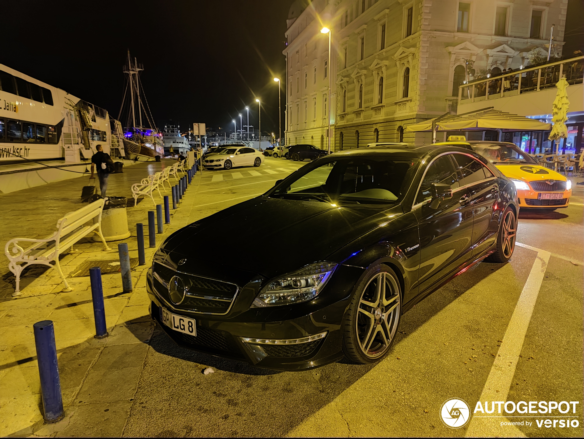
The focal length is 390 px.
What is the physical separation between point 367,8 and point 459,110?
51.6 feet

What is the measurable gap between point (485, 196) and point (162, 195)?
1133 centimetres

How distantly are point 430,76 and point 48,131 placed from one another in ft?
85.4

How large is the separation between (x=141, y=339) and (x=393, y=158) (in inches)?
120

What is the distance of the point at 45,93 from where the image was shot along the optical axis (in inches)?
756

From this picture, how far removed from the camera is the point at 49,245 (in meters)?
5.29

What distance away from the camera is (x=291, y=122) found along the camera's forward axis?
219 ft

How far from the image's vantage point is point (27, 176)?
17031 millimetres

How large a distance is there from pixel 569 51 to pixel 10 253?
42.3 meters

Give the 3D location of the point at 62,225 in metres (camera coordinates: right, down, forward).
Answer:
(-2.84, 0.08, 4.82)

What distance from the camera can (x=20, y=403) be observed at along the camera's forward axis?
2.67m

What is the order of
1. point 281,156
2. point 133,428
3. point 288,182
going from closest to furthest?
point 133,428
point 288,182
point 281,156

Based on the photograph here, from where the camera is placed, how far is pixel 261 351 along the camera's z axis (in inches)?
102

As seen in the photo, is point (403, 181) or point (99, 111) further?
point (99, 111)

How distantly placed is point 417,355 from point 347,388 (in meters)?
0.75

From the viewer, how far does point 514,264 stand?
5.51m

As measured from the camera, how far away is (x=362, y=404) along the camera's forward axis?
103 inches

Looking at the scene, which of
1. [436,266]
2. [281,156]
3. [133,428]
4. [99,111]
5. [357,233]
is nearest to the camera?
[133,428]

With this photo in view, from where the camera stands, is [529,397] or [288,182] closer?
[529,397]

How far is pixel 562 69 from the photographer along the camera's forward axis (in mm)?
20297

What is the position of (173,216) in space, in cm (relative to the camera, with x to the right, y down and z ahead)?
(-298, -8, 978)

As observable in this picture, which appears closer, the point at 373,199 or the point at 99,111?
the point at 373,199

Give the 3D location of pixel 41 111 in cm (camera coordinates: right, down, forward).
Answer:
(-1209, -523, 1873)
